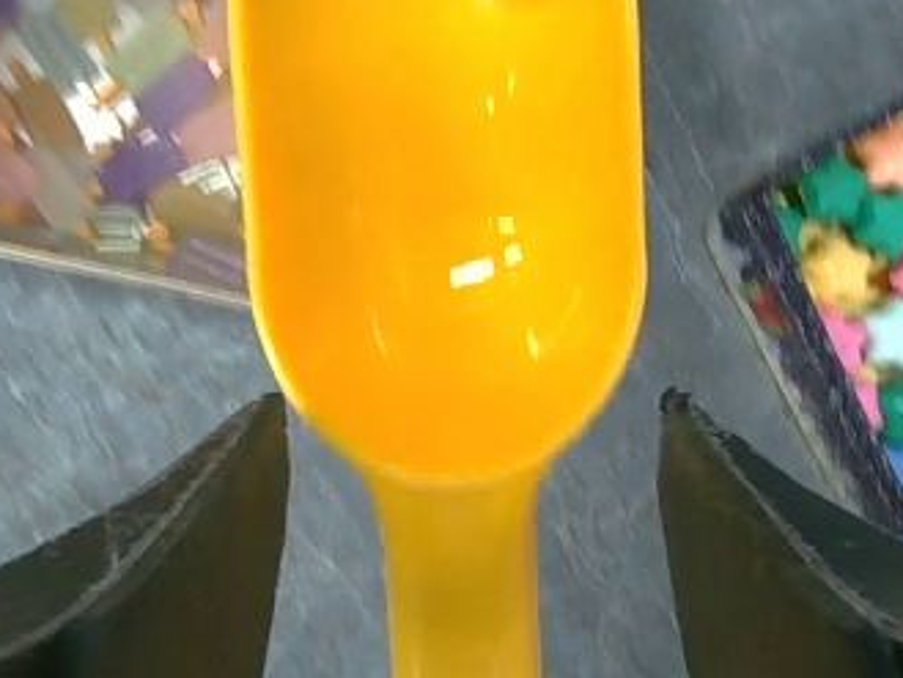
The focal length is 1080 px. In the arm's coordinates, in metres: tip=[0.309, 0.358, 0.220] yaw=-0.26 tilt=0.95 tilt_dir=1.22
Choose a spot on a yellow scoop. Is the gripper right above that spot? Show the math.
Yellow scoop: pixel (435, 97)
Going straight down, the gripper lands at: (468, 431)
Error right in the picture ~ -0.003 m
Error up in the picture ~ 0.054 m
Picture right, in the arm's axes = (cos(yaw), sin(yaw)) = (cos(-0.26), sin(-0.26)) = (0.966, -0.257)
Picture up, in the arm's axes = (-sin(yaw), cos(yaw)) = (0.257, 0.966)
Move = error right * picture right + error up * picture up = -0.003 * (0.966, -0.257) + 0.054 * (0.257, 0.966) = (0.011, 0.053) m
Goal = tip + move = (0.309, 0.358) + (0.011, 0.053) = (0.320, 0.411) m
Length of the move = sqrt(0.011**2 + 0.053**2) = 0.054 m
Lined up (within 0.02 m)? 0.054 >= 0.02, so no
